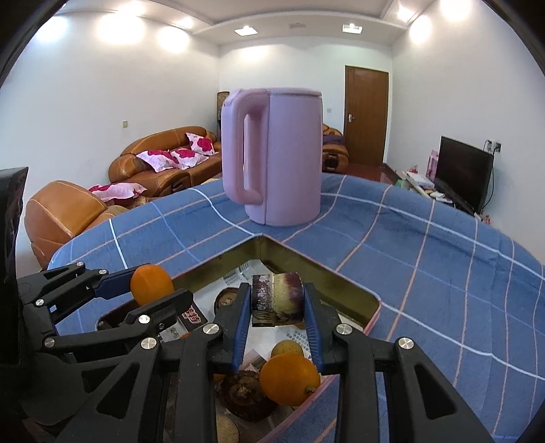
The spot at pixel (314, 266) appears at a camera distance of 8in.
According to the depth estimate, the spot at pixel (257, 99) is 9in from the camera.
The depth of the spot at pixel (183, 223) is 13in.
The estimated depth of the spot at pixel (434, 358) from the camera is 5in.
